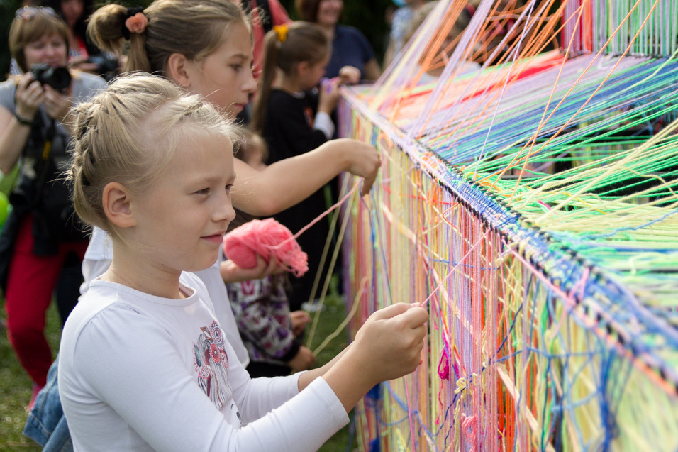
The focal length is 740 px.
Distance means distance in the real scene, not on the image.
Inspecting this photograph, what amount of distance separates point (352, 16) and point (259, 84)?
33.6 ft

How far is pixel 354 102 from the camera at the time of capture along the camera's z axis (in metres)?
2.90

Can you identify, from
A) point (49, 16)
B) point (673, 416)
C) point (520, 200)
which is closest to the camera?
point (673, 416)

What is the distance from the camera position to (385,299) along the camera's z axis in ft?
6.62

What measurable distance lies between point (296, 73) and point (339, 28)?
4.58 ft

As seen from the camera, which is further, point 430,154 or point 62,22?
point 62,22

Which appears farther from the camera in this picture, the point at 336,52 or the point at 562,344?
the point at 336,52

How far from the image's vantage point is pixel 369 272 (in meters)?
2.46

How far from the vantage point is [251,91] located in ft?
6.07

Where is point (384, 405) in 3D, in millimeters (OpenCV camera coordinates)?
(132, 526, 2167)

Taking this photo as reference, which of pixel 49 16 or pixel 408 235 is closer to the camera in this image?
pixel 408 235

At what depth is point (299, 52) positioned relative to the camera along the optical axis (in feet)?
11.4

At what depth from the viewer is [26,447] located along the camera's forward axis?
10.1 feet

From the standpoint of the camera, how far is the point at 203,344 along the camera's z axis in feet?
4.02

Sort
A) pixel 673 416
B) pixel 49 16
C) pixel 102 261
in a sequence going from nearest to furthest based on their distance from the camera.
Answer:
pixel 673 416 → pixel 102 261 → pixel 49 16

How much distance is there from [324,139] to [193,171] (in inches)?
93.5

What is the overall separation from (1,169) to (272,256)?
4.75 feet

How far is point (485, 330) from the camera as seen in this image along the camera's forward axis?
1006mm

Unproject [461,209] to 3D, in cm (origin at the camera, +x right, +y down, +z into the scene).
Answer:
(18, -2, 109)

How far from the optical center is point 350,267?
134 inches

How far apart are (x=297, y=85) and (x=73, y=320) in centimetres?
261

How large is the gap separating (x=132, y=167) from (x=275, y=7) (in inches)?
120

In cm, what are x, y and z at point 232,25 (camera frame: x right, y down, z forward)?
(-26, -49, 182)
